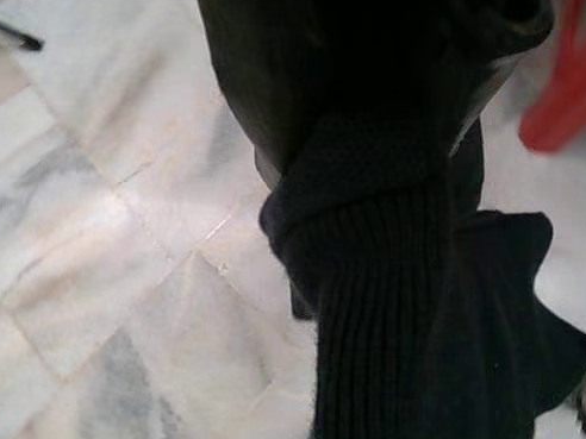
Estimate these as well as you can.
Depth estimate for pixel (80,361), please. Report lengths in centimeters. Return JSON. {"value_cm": 73.6}
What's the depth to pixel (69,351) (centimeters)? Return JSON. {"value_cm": 74.3}
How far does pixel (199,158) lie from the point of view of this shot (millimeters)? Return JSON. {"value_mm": 807}
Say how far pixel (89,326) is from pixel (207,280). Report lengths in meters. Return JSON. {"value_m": 0.203}
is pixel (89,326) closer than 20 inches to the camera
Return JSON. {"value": false}
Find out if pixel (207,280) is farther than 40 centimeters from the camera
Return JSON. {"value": true}
